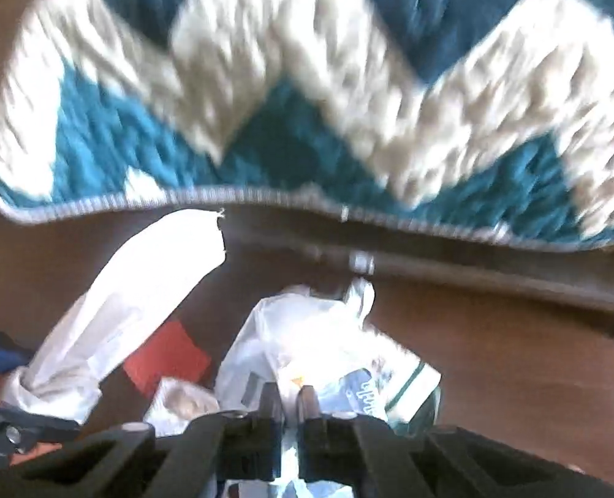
**Question:** What's farther from the viewpoint: the spot at <168, 72> or the spot at <545, 27>?
**Answer:** The spot at <168, 72> is more distant.

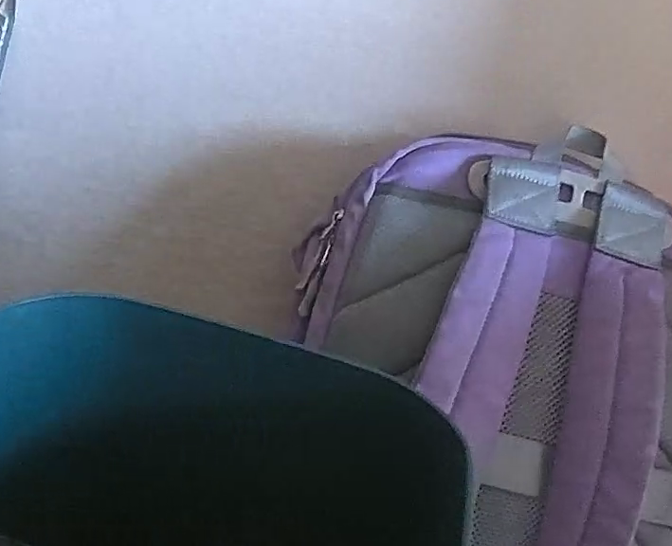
**Question:** What's farther from the viewpoint: the spot at <237, 357> or the spot at <215, 33>?
**Answer:** The spot at <215, 33> is more distant.

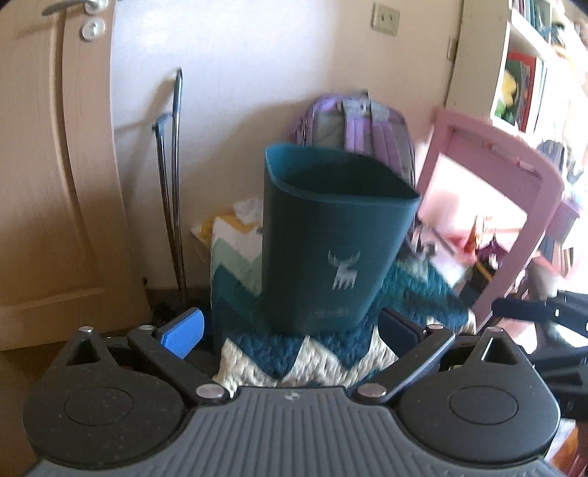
**Question:** What's farther from the viewpoint: the spot at <284, 255> or the spot at <276, 312>?
**Answer:** The spot at <276, 312> is more distant.

